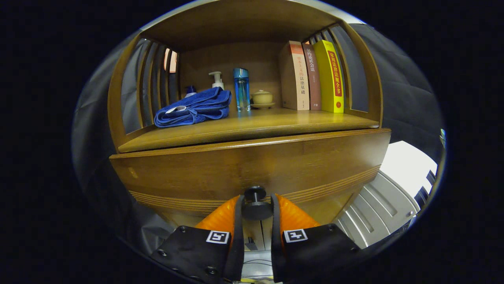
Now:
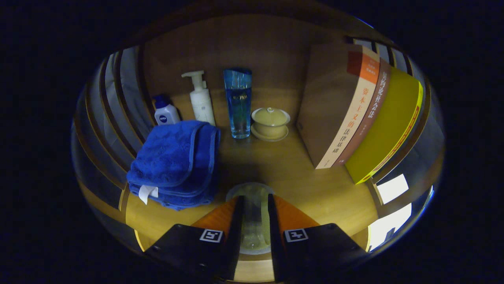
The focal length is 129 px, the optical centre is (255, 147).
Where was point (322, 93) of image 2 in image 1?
[286, 73]
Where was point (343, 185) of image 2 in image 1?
[322, 112]
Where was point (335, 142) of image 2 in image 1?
[298, 86]
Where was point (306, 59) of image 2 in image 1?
[277, 64]
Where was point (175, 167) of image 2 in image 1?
[204, 95]
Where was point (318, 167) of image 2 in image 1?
[299, 109]
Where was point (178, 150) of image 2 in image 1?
[208, 90]
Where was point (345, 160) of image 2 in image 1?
[319, 105]
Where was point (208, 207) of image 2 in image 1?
[217, 120]
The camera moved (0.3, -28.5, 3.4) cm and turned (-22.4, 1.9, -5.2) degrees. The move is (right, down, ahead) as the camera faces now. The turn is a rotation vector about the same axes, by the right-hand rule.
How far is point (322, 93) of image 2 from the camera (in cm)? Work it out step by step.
Same point in image 1: (286, 73)
Lens distortion: too large to triangulate
Depth ≈ 20.0 cm
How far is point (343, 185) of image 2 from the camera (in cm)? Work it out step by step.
Same point in image 1: (322, 112)
Lens distortion: too large to triangulate
Depth ≈ 20.9 cm
